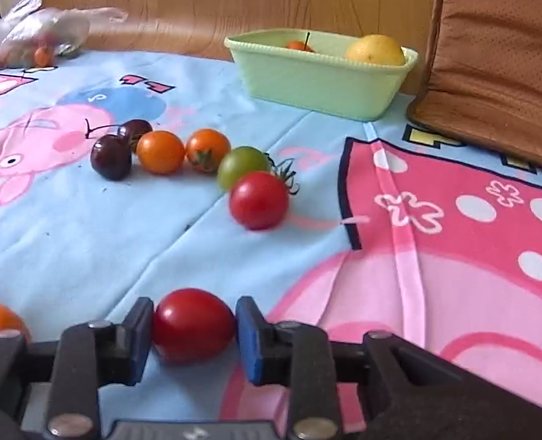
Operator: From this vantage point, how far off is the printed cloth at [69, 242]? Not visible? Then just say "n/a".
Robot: 8.0 inches.
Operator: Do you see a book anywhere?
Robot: No.
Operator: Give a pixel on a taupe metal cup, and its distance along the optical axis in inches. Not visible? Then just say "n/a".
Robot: n/a
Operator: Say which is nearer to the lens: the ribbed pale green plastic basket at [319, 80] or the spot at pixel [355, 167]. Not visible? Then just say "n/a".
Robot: The spot at pixel [355, 167].
